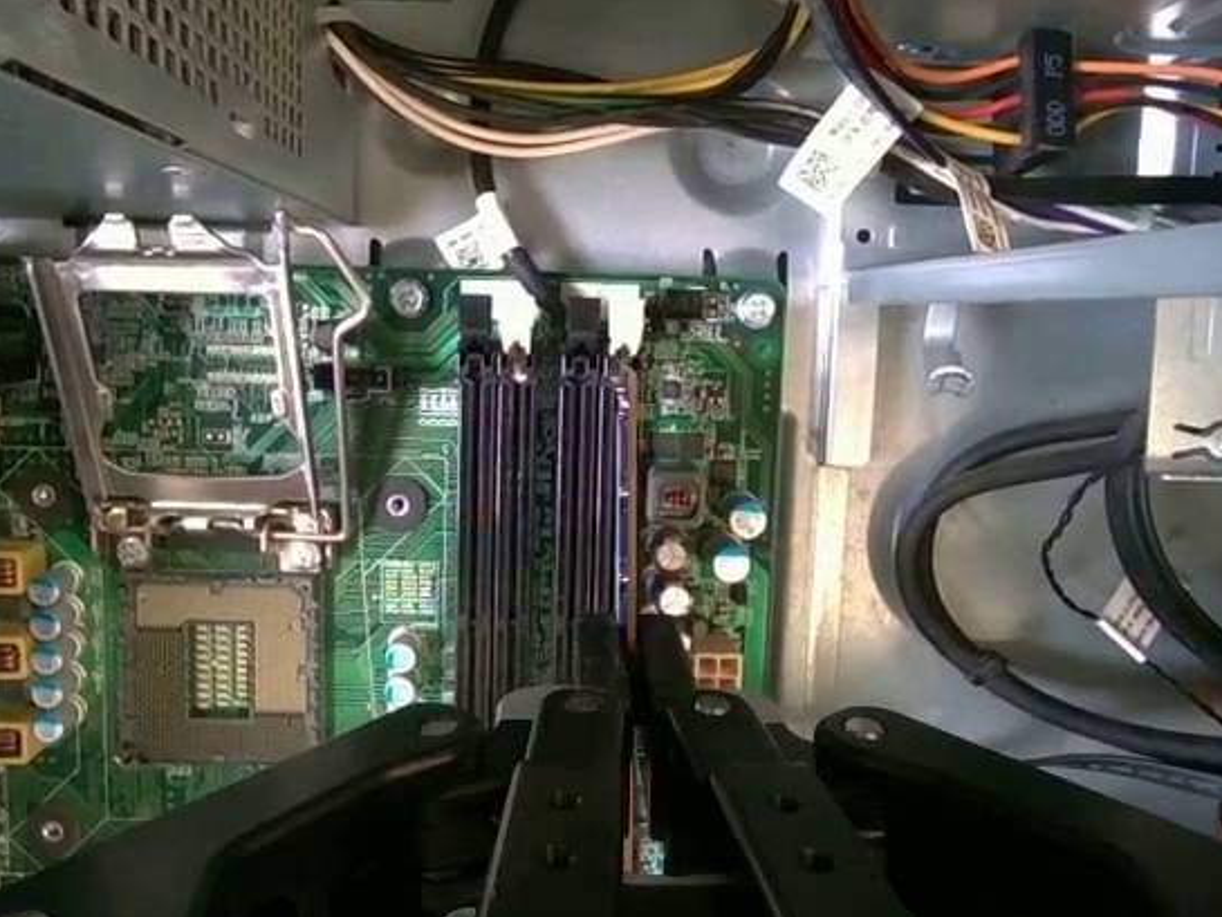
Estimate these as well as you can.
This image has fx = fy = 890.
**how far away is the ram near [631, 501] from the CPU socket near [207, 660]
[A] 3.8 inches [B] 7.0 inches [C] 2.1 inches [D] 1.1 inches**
[A]

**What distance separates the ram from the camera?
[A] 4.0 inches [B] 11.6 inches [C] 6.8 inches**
[C]

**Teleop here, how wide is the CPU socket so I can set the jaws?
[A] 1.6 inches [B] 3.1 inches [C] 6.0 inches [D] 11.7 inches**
[A]

